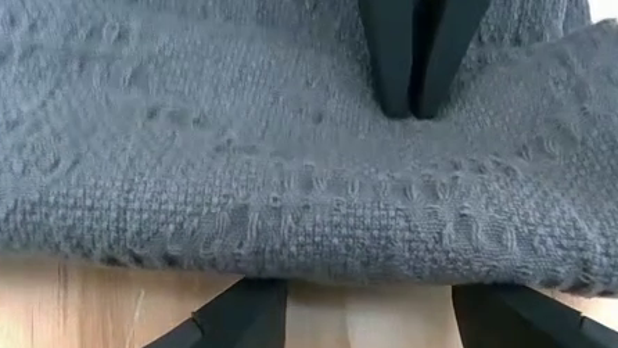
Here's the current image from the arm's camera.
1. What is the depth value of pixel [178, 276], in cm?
10.7
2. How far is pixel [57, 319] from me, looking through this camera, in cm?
10.1
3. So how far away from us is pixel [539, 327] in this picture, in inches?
2.6
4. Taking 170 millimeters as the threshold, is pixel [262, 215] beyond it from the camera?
no
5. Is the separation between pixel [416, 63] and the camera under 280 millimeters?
yes
